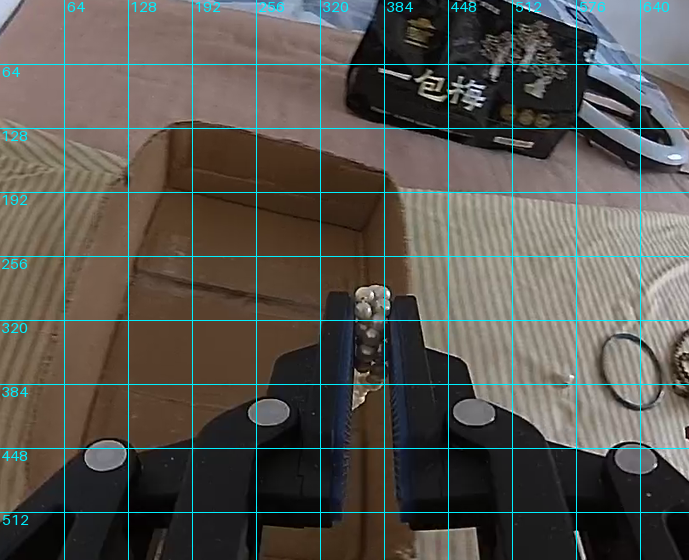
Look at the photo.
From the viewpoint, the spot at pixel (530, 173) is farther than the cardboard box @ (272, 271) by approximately 16 cm.
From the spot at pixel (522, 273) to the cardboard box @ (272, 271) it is 21 cm.
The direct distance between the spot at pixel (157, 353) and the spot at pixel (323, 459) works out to 25 cm.
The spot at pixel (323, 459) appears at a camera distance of 7 cm.
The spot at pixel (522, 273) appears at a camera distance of 42 cm.
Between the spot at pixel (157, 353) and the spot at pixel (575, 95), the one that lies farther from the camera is the spot at pixel (575, 95).
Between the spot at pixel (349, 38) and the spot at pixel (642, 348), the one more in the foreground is the spot at pixel (642, 348).
